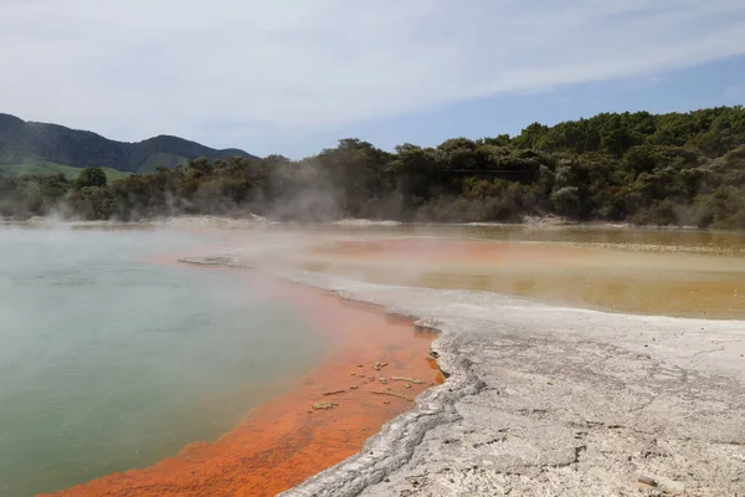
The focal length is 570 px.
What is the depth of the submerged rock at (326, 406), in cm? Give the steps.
Edges: (312, 407), (338, 404)
Physical span ~ 26.7 cm
Apparent span = sqrt((338 - 312)**2 + (407 - 404)**2) = 26 px
Depth = focal length * physical span / apparent span = 570 * 26.7 / 26 = 585.3 cm
